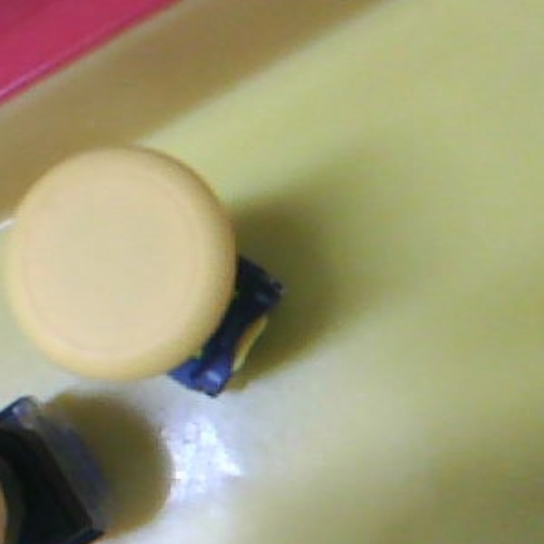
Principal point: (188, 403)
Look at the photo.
- Can you work out the 3D position of the yellow button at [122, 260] relative to the camera? Please use x right, y down, z forward and give the numbers in cm.
= (-1.0, -2.3, 14.3)
